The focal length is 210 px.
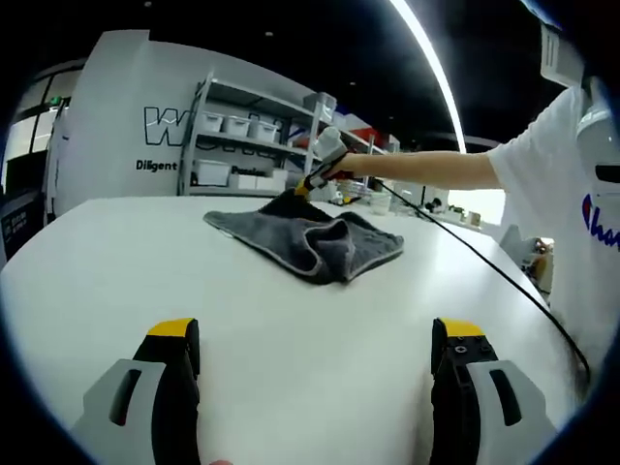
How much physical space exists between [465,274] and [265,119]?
3058mm

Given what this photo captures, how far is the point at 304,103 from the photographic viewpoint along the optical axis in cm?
277.0

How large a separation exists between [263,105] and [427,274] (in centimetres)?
270.1

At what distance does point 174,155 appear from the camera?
188.9 centimetres

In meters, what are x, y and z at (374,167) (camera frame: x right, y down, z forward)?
(0.138, -0.149, 0.439)

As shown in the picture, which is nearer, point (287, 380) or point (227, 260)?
point (287, 380)

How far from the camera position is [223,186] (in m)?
2.168

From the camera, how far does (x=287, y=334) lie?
139 millimetres

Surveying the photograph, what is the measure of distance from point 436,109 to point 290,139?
2.926 m

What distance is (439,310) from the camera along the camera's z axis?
0.192 m

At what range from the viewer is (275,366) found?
0.107 metres

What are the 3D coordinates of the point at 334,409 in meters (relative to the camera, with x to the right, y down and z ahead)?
(0.011, 0.095, 0.080)

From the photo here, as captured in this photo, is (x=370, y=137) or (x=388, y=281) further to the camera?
(x=370, y=137)

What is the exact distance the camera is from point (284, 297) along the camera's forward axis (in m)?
0.191

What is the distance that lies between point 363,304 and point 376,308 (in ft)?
0.045

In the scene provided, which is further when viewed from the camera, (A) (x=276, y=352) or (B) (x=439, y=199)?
(B) (x=439, y=199)

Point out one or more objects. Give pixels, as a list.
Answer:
- towel (310,237)

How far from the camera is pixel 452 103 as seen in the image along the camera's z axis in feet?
7.087
